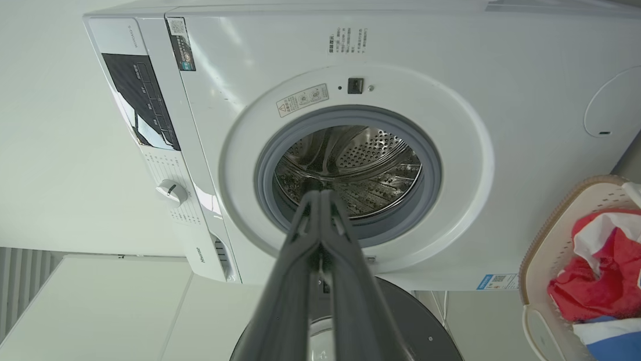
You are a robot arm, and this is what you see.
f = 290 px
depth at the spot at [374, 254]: 65.0 cm
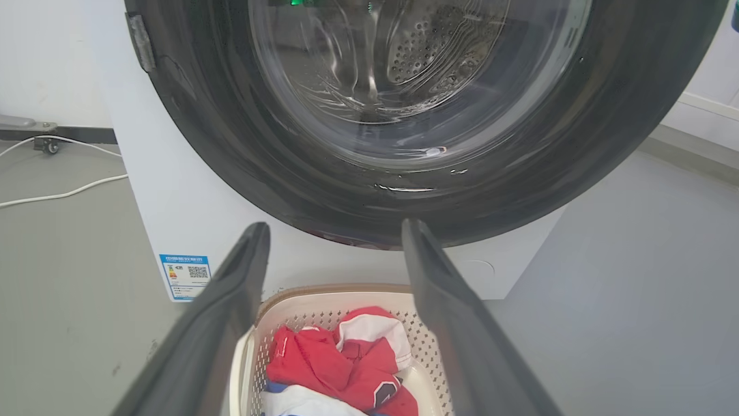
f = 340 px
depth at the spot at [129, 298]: 56.7 cm
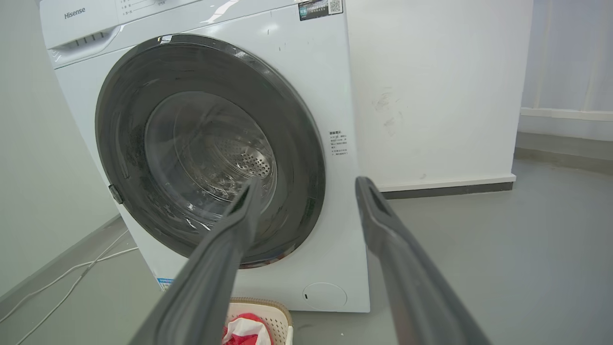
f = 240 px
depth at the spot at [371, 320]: 61.6 cm
